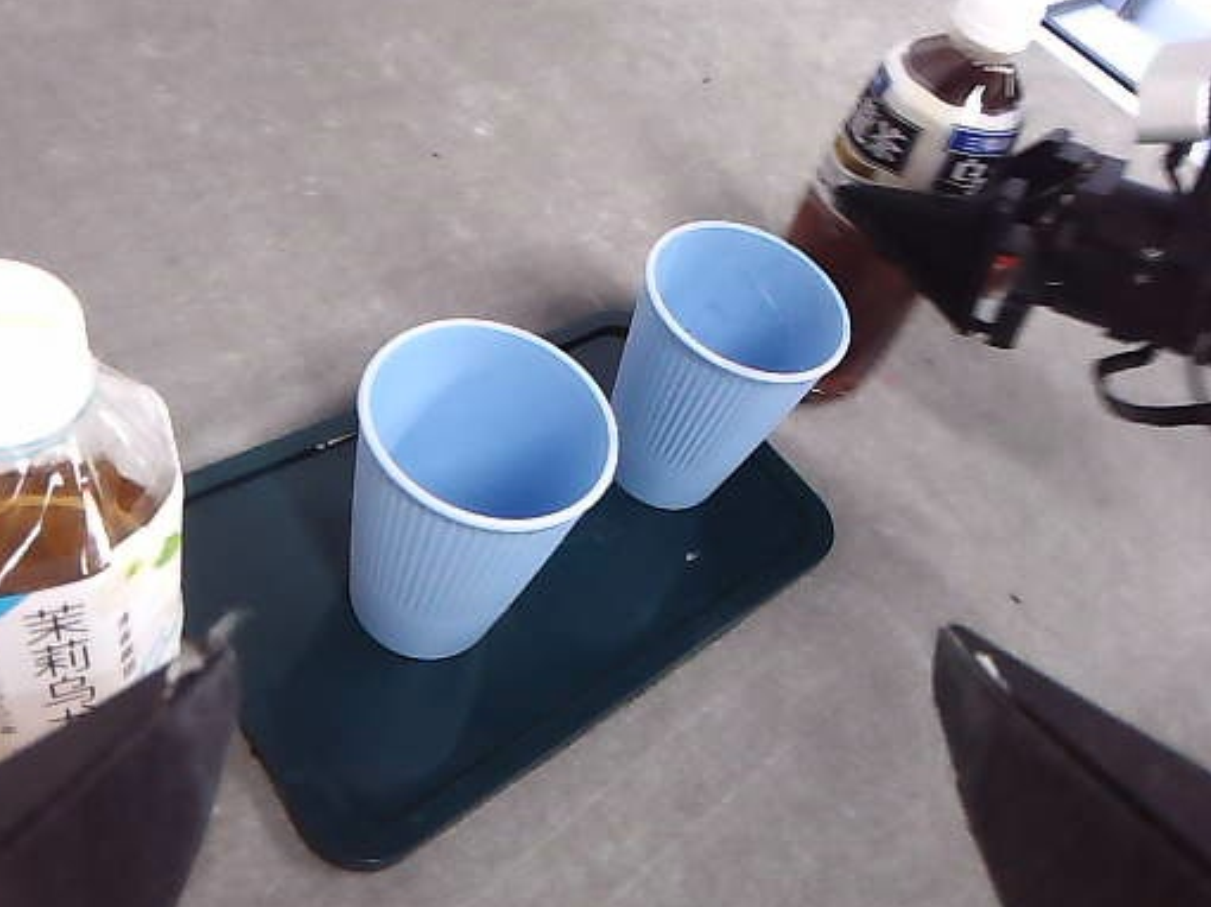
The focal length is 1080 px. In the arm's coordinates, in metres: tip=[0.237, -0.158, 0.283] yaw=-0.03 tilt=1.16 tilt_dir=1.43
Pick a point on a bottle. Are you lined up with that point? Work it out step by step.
Bottle: pixel (13, 487)
Going straight down, the gripper lands: below the image
Gap right in the image ≈ -0.094 m
Gap up in the image ≈ 0.066 m
Image right, in the arm's axes = (cos(yaw), sin(yaw)) = (cos(-0.03), sin(-0.03)) = (1.000, -0.030)
Image up, in the arm's axes = (-sin(yaw), cos(yaw)) = (0.030, 1.000)
Move = gap right · image right + gap up · image up = -0.094 · (1.000, -0.030) + 0.066 · (0.030, 1.000) = (-0.092, 0.069) m
New position = tip + move = (0.237, -0.158) + (-0.092, 0.069) = (0.145, -0.089) m
Distance to move = √((-0.092)² + 0.069²) = 0.115 m
Lined up (within 0.02 m)? 0.115 ≥ 0.02, so no
